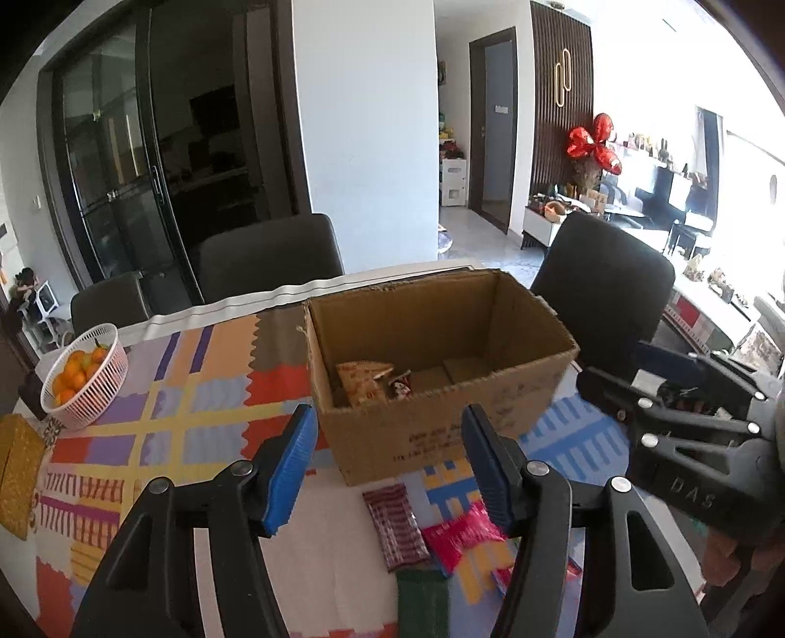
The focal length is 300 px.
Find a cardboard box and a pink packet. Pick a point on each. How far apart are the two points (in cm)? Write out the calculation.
Cardboard box: pixel (472, 335), depth ≈ 40.0 cm
Pink packet: pixel (448, 539), depth ≈ 23.0 cm
Difference in the image plane ≈ 19.9 cm
Depth difference = 40.0 - 23.0 = 17.0 cm
Distance = √(difference in the image plane² + depth difference²) = √(19.9² + 17.0²) = 26.2 cm
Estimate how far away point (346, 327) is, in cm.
33.8
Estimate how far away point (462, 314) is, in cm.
36.9
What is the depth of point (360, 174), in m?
1.203
